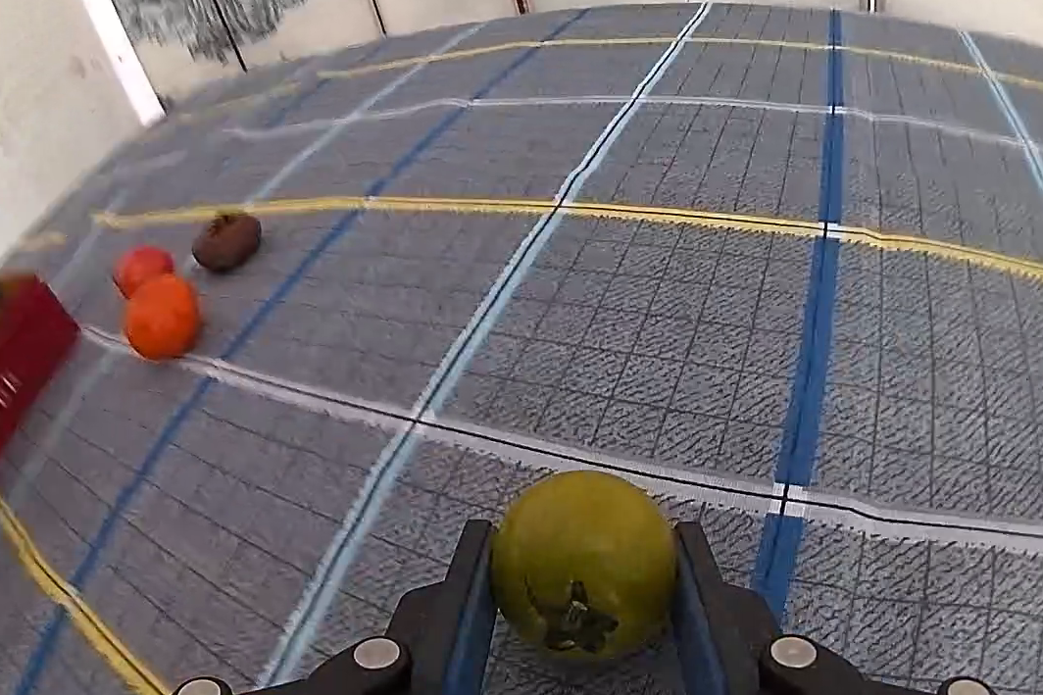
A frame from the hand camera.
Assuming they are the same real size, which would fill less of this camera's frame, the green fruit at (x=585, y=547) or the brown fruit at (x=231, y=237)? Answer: the brown fruit
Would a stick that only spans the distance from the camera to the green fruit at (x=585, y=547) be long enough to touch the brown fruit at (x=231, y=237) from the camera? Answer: no
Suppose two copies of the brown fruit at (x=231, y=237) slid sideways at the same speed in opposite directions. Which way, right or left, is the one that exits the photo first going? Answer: left
